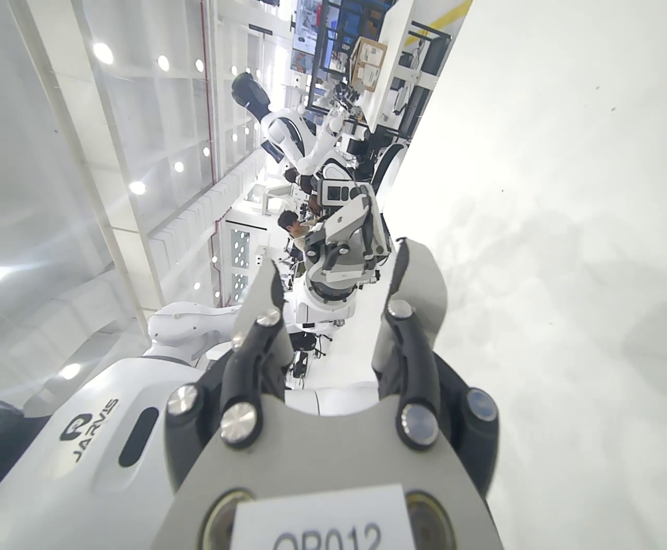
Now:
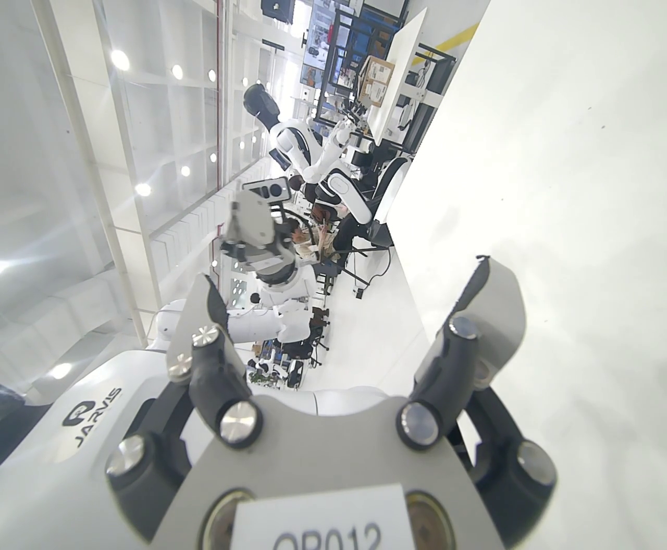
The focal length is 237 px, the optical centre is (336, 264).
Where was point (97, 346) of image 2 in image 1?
[103, 345]
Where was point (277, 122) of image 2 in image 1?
[268, 112]
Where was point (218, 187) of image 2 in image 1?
[213, 182]
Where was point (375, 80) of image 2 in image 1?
[368, 63]
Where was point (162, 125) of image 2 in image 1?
[151, 120]
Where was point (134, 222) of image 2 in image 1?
[130, 221]
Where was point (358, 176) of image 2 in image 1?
[354, 165]
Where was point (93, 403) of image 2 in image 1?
[89, 416]
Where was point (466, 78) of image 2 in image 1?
[461, 59]
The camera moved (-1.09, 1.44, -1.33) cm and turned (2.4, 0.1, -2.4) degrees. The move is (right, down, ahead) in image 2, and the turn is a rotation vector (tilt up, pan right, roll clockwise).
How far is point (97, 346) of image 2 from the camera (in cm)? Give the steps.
Same point in image 1: (103, 345)
Lens distortion: too large to triangulate
Depth by eye ≈ 400.0 cm
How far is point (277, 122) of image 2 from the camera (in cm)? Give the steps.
Same point in image 1: (268, 112)
Lens distortion: small
Without the rotation = (268, 112) rotated by (-2.4, -0.1, 2.4) degrees = (275, 123)
Shift in x = 275 − 277 = -2 px, too small to triangulate
Depth by eye ≈ 164.7 cm
